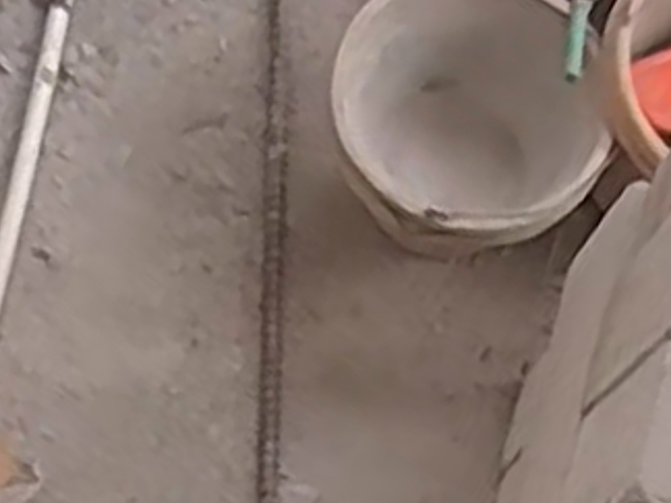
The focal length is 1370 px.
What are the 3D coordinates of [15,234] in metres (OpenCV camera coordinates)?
(-0.320, -0.016, 1.368)

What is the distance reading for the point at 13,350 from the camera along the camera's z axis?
1.329m

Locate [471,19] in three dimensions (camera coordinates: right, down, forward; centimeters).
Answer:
(12.6, -21.5, 130.5)

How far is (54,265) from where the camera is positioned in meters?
1.358

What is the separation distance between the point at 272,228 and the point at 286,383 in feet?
0.545

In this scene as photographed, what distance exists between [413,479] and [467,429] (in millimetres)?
72

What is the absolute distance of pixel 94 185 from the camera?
1.394 metres

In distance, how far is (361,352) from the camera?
1.335 meters

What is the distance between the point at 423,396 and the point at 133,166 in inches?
14.90

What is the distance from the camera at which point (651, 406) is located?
2.435ft

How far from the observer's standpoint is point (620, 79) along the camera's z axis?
1.215 metres

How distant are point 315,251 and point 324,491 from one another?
0.798 feet

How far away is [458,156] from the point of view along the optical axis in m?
1.442

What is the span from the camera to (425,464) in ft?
4.316

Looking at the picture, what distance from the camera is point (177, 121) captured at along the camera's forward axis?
142.6 cm

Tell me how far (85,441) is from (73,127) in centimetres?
33.1

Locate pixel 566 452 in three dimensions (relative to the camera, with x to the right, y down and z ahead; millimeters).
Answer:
(158, 138, 936)

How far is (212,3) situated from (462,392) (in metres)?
0.490
